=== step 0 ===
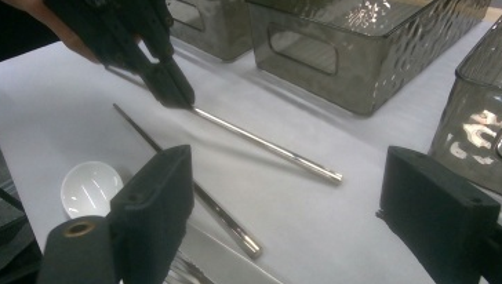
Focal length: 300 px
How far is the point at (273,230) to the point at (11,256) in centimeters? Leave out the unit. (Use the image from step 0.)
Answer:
25.2
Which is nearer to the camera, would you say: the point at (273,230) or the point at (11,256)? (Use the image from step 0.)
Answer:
point at (273,230)
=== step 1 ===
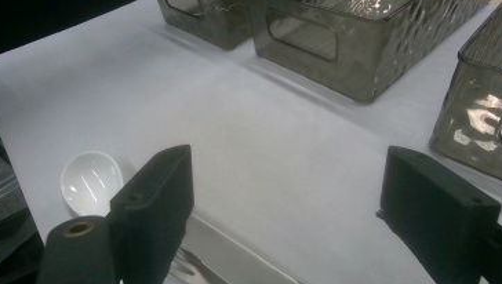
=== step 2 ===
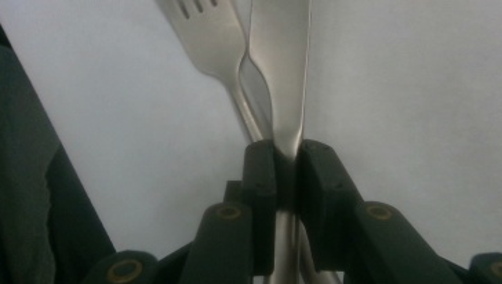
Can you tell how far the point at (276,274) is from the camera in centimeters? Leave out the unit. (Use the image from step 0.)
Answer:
18.1
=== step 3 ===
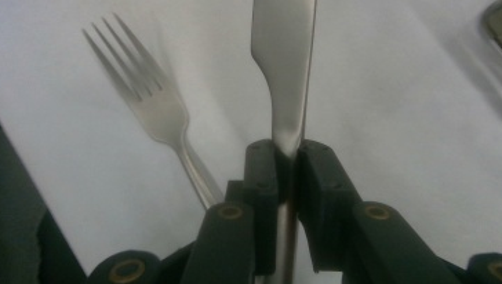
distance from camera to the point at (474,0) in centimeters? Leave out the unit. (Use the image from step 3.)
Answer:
15.6
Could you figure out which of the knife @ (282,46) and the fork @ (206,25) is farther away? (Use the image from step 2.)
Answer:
fork
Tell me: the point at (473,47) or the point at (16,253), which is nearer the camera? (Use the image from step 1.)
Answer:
point at (473,47)
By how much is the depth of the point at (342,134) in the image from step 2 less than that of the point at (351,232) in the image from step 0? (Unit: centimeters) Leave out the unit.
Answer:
7.6
